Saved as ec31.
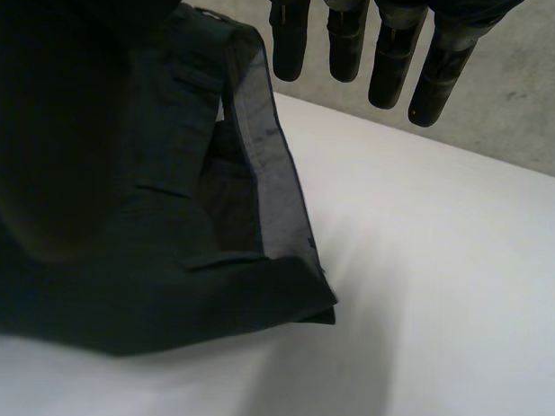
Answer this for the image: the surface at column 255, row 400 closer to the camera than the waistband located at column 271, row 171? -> yes
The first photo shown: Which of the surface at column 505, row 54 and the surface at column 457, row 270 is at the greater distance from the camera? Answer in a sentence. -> The surface at column 505, row 54 is more distant.
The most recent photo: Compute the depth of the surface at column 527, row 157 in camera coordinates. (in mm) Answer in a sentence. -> That's 607 mm.
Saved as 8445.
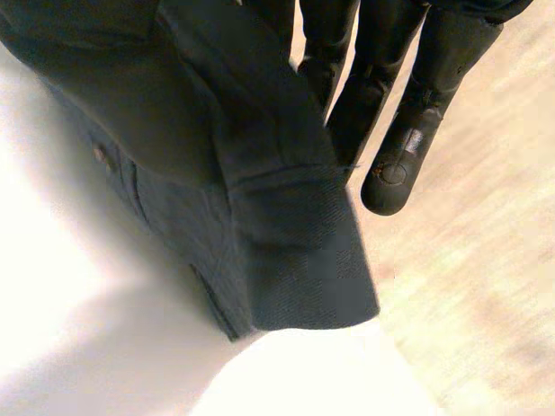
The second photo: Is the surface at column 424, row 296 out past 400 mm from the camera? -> yes
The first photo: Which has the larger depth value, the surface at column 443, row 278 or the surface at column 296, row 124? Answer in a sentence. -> The surface at column 296, row 124 is more distant.
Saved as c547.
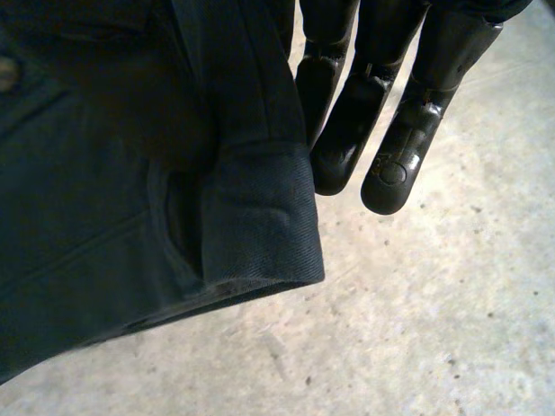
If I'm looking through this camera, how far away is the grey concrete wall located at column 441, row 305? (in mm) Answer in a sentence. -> The grey concrete wall located at column 441, row 305 sits about 642 mm away.
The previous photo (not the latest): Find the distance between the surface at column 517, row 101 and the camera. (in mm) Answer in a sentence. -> I'd estimate 471 mm.
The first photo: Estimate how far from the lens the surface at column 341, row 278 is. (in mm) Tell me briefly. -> Depth: 283 mm.
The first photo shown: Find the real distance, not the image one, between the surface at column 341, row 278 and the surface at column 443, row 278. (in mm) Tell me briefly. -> roughly 96 mm
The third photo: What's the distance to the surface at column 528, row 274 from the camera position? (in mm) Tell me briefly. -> Roughly 722 mm from the viewpoint.
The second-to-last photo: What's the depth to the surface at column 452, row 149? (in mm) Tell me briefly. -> Approximately 508 mm.
